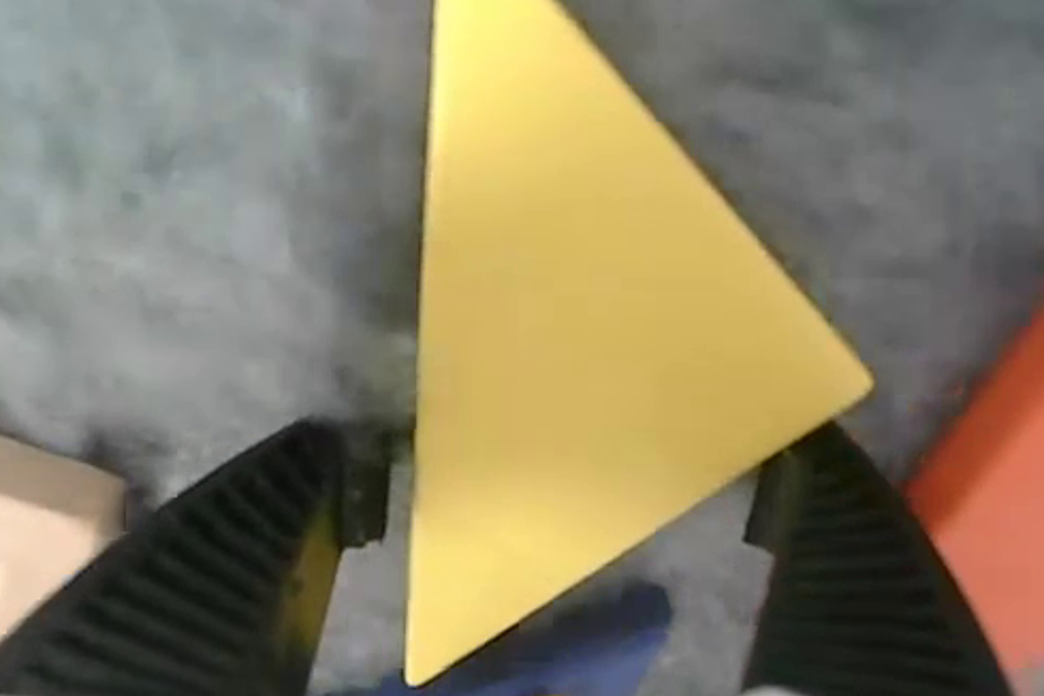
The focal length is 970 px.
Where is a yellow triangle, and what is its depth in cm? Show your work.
Location: (622, 353)
Endpoints: (421, 284), (805, 300)
Size in the image = sqrt((805 - 421)**2 + (300 - 284)**2) = 384 px
True size ~ 3.9 cm
Depth = focal length * true size / size in the image = 970 * 3.9 / 384 = 9.9 cm
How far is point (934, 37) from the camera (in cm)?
9.2
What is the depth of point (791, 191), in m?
0.100
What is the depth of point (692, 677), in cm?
13.1
